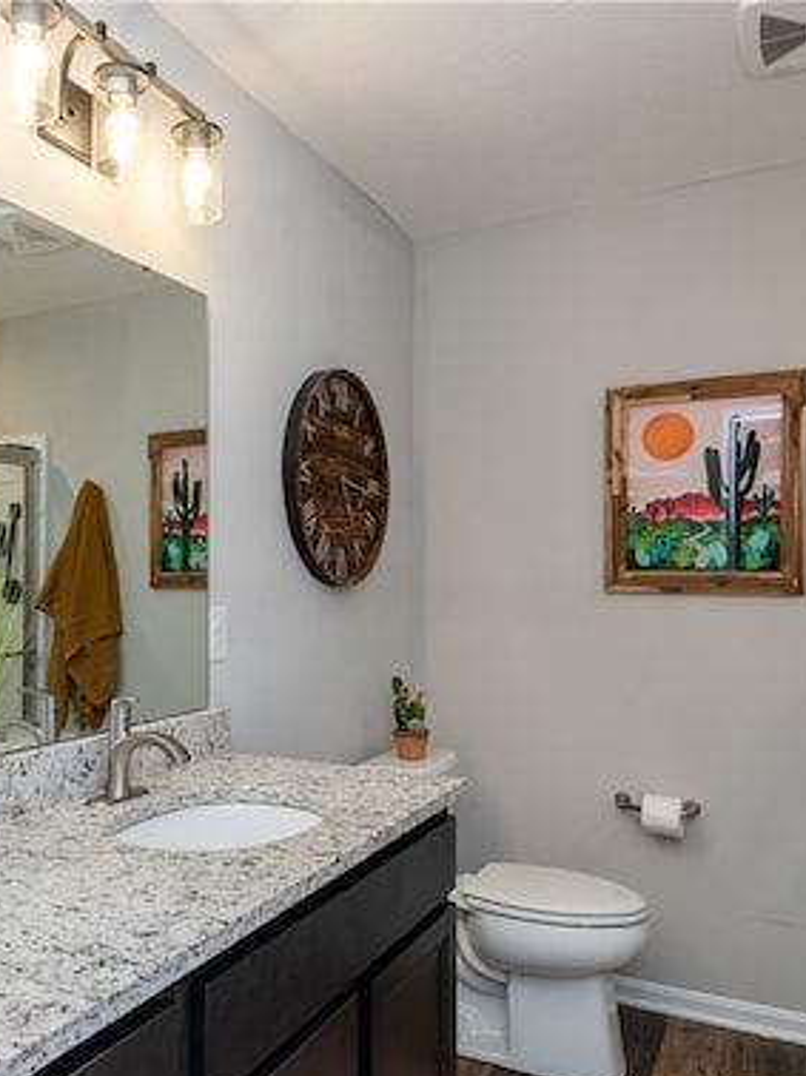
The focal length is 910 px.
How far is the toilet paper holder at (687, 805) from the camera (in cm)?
270.6
